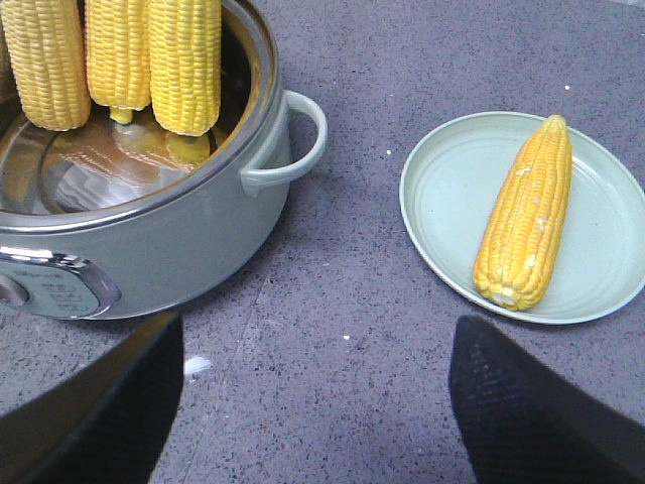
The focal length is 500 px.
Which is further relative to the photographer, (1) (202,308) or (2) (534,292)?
(1) (202,308)

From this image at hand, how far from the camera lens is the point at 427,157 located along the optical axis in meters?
0.431

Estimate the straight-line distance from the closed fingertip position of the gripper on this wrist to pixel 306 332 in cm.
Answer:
25.0

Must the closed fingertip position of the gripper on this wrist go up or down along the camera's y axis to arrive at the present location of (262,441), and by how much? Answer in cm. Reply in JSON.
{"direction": "down", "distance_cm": 10.9}

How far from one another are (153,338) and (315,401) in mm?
260

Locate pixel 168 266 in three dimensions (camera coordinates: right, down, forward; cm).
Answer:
(-9.2, 2.4, 30.1)

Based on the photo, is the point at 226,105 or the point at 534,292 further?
the point at 226,105

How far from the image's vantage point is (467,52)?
531mm

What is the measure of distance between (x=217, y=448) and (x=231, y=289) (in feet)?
0.361

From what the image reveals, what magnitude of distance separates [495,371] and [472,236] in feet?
1.048

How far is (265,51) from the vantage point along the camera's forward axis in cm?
32.3

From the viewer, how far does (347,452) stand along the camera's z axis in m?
0.325

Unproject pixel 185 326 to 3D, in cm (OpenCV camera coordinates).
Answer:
(-9.9, 7.2, 36.4)

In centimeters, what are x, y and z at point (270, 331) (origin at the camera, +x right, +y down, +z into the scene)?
(-3.8, 7.6, 36.5)

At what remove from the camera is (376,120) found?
0.477 m

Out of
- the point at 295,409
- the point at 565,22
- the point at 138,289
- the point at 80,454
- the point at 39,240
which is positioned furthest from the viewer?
the point at 565,22

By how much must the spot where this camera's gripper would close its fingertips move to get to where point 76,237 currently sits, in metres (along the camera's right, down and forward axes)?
(-0.125, -0.025, 0.136)

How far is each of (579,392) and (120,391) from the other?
7.8 cm

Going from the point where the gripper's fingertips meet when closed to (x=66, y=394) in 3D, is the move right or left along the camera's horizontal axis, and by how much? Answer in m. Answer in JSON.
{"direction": "left", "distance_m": 0.041}

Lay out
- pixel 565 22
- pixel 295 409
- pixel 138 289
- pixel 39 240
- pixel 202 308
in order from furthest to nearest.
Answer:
pixel 565 22 > pixel 202 308 > pixel 295 409 > pixel 138 289 > pixel 39 240

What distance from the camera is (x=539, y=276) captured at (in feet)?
1.123

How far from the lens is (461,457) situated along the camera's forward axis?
1.066 ft

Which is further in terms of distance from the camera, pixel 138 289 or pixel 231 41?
pixel 231 41

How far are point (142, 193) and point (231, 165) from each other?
0.135 meters

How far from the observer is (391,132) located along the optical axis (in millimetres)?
469

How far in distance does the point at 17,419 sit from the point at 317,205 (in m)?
0.356

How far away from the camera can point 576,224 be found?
41.0 centimetres
